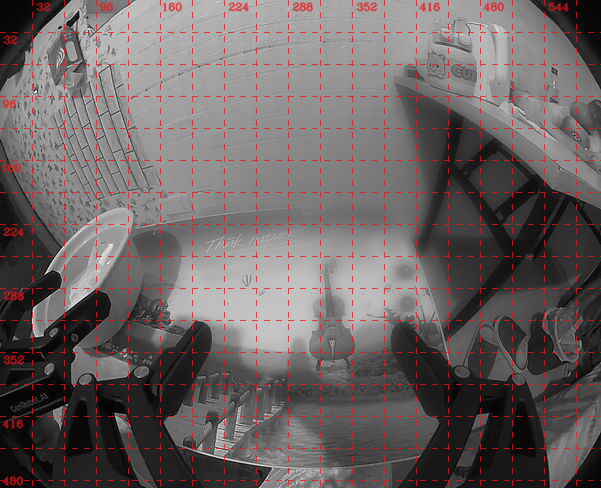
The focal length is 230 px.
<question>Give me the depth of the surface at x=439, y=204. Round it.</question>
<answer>67 cm</answer>
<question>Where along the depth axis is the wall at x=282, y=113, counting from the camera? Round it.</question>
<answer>61 cm</answer>
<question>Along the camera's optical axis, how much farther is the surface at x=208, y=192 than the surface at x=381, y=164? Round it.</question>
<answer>13 cm</answer>
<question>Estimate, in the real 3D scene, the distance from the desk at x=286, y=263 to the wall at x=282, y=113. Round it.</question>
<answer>55 cm</answer>
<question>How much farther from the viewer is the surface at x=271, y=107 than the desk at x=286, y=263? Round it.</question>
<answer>29 cm</answer>
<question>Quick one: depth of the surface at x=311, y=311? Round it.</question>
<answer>25 cm</answer>
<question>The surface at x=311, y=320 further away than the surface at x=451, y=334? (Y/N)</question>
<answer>N</answer>
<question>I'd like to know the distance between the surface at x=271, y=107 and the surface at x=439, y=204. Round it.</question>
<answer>64 cm</answer>
